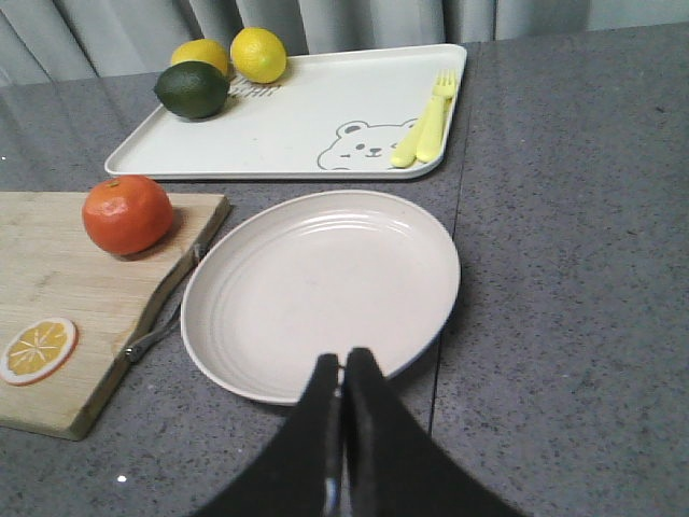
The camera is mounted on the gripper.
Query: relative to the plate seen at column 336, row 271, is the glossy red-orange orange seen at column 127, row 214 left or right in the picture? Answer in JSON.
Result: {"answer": "left"}
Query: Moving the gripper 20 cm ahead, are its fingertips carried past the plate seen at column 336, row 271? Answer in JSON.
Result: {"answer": false}
